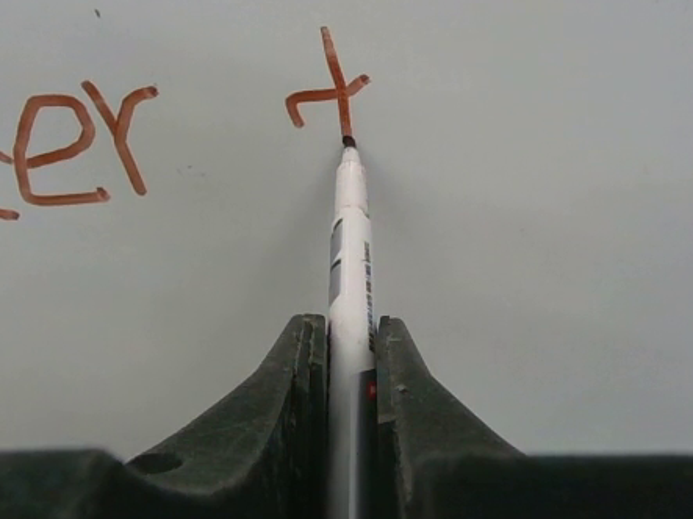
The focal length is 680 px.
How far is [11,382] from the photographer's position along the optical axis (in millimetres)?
222

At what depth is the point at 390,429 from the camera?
0.08m

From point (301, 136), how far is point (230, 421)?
113 millimetres

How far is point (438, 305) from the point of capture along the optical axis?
222 millimetres

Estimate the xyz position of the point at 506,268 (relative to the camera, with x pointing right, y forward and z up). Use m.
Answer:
(0.052, 0.217, -0.003)

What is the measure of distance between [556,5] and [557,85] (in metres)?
0.02

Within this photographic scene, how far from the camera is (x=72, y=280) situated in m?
0.20

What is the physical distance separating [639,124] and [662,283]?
0.205 feet

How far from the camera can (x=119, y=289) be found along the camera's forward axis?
0.680ft

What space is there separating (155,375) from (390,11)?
0.14m

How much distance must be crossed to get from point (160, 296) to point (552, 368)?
138mm

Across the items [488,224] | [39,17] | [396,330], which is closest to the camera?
[396,330]

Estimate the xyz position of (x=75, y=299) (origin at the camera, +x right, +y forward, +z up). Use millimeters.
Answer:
(-81, 208, -12)

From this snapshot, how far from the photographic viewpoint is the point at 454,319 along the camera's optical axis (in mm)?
225

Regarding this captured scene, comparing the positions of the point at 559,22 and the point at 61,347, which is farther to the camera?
the point at 61,347

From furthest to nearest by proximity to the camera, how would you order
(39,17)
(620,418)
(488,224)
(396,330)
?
(620,418) > (488,224) > (39,17) > (396,330)

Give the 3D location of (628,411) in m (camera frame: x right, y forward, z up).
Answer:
(0.110, 0.261, -0.060)

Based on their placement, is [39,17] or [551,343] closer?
[39,17]

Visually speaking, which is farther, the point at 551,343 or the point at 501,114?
the point at 551,343

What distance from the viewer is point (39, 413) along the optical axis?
9.07 inches

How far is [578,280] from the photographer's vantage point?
222 mm

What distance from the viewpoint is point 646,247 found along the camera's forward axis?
0.22 m

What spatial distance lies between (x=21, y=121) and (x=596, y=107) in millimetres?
157
